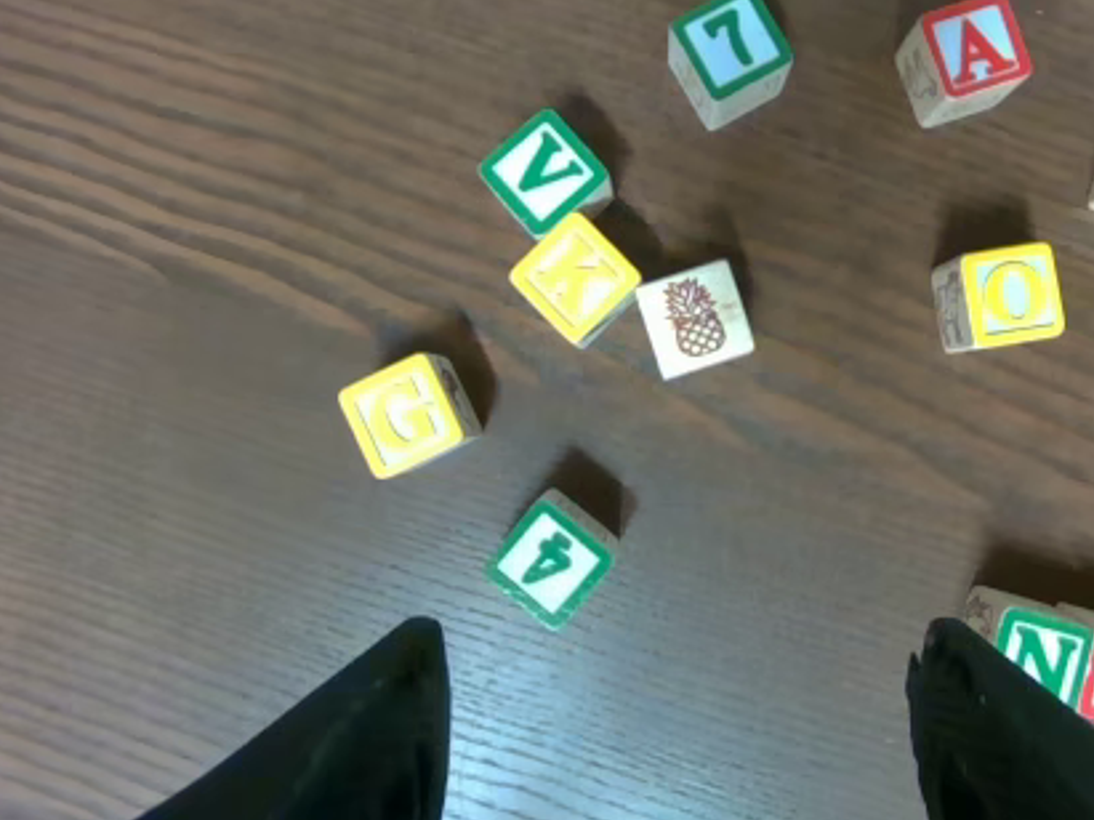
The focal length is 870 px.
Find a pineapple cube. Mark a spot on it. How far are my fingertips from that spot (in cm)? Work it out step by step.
Where the fingertips would meet: at (664, 669), depth ≈ 9.5 cm
Pineapple cube: at (698, 318), depth ≈ 26.6 cm
Forward = object depth − fingertip depth = 26.6 − 9.5 = 17.1 cm
Right of the fingertips ≈ 0.9 cm
Down from the fingertips ≈ -4.8 cm
Total distance = √(forward² + right² + down²) = √(17.1² + 0.9² + (-4.8)²) = 17.8 cm
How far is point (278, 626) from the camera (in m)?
0.291
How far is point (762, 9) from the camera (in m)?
0.271
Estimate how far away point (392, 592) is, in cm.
29.2
